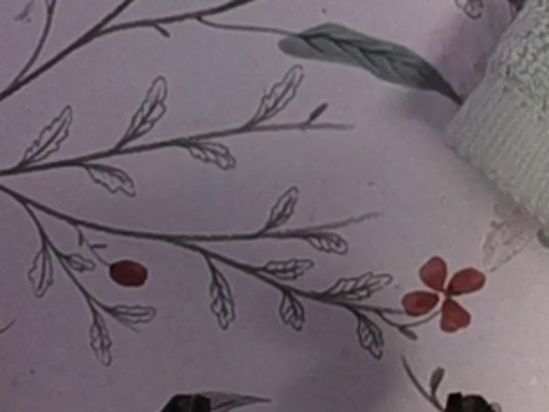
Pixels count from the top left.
> What's the depth of the surface at (173, 232) in this frame in meters? No need to be exact. Number only.
0.12
> What's the depth of the surface at (508, 177) in this frame in meters? No need to be exact. Number only.
0.10
> What's the depth of the surface at (224, 384) in this frame in meters? No need to be exact. Number only.
0.12
> What's the depth of the surface at (58, 304) in this frame in meters? No need to be exact. Number only.
0.13
> What's the depth of the surface at (382, 272) in this frame in meters? No need to be exact. Number only.
0.11
> What's the depth of the surface at (240, 245) in this frame in meters? No need to be exact. Number only.
0.12
> Please determine how far apart the surface at (173, 232) and the surface at (508, 177) are. In meters, please. No need to be exact. Number only.
0.06
